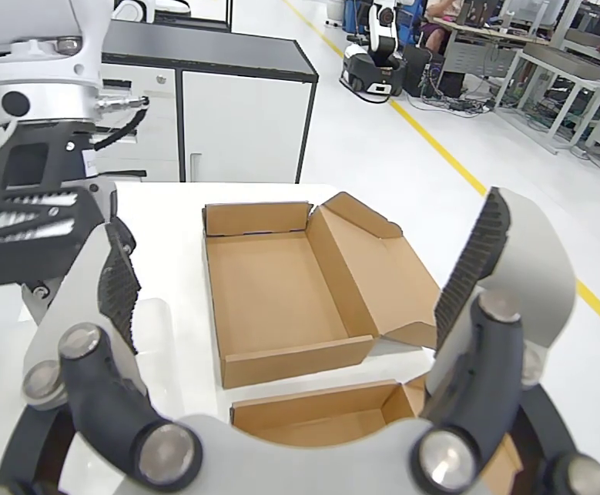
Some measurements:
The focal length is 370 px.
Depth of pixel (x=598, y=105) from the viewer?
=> 316.1 centimeters
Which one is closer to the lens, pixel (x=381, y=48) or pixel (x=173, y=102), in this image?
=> Pixel (x=173, y=102)
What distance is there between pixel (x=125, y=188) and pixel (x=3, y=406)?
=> 45.7 centimeters
